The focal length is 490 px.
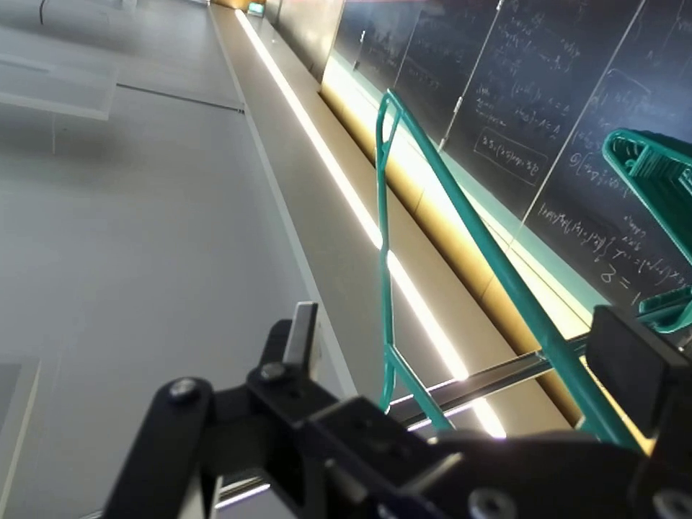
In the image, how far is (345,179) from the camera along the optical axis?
393.3 cm

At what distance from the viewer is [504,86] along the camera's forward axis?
2.95 m

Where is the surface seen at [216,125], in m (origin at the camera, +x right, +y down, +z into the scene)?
(-1.142, -1.185, 4.386)

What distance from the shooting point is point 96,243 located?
2574 mm

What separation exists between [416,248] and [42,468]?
2.45 meters

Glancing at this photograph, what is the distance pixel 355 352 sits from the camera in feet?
7.74

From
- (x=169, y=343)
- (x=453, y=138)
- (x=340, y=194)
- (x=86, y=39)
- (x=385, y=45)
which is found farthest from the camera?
(x=86, y=39)

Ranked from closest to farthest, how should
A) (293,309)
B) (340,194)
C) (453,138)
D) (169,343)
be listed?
(169,343)
(293,309)
(453,138)
(340,194)

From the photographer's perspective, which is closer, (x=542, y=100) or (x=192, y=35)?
(x=542, y=100)

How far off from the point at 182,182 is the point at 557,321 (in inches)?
98.91

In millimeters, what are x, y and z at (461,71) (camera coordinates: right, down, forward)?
(797, -1297, 3378)

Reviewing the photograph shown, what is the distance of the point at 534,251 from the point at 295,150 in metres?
2.43

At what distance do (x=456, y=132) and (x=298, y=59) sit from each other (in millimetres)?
4571

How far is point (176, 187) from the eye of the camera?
10.856ft

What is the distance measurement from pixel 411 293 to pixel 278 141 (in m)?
2.17

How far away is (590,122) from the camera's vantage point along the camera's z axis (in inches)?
92.78

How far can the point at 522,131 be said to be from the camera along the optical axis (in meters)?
2.79

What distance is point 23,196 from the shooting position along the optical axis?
2.71 meters

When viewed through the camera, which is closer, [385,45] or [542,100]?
[542,100]

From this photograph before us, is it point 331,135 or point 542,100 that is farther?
point 331,135

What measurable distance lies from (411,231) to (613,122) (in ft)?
5.30

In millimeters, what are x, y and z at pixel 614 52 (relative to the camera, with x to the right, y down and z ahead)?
(1243, -959, 2262)

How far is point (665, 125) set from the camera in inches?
79.15
